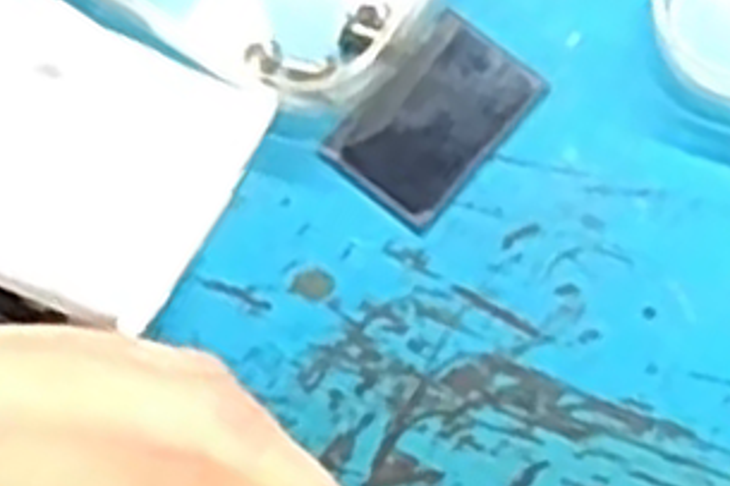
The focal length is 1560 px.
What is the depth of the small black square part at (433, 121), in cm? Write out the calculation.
Edges: (497, 44), (366, 194)
Actual span ≈ 3.2 cm
Span in pixels = sqrt((497 - 366)^2 + (194 - 44)^2) = 199 px
Distance from the camera = focal length * actual span / span in pixels = 1560 * 3.2 / 199 = 25.1 cm
